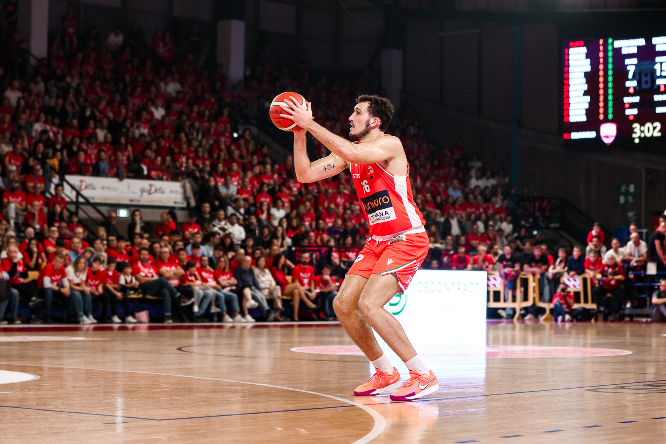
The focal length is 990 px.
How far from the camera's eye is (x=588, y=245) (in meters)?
23.2

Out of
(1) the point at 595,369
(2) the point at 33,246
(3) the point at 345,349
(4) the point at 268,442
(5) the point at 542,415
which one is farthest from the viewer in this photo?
(2) the point at 33,246

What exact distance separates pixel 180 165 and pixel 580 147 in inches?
440

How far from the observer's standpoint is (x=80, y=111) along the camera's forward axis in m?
21.8

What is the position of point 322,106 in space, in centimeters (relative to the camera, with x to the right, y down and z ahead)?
(-30, -337, 2881)

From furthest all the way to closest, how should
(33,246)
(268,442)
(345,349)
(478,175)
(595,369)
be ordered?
(478,175), (33,246), (345,349), (595,369), (268,442)

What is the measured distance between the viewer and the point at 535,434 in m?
4.44

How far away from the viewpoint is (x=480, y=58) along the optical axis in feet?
104

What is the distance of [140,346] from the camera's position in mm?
10480

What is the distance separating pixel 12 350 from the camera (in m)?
9.45

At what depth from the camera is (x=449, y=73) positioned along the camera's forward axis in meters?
32.2

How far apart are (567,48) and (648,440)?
2079cm

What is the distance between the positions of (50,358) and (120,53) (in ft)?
58.6

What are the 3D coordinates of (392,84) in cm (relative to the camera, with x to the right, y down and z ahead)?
(194, -445, 3189)

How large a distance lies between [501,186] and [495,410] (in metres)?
24.4

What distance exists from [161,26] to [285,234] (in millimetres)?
11814

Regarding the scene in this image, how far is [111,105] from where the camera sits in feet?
73.7

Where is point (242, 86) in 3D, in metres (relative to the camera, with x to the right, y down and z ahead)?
(-2.51, -3.74, 27.28)

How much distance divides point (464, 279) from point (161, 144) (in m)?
9.63

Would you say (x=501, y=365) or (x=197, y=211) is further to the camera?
(x=197, y=211)

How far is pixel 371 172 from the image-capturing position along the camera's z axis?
6210mm

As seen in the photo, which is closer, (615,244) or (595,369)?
(595,369)
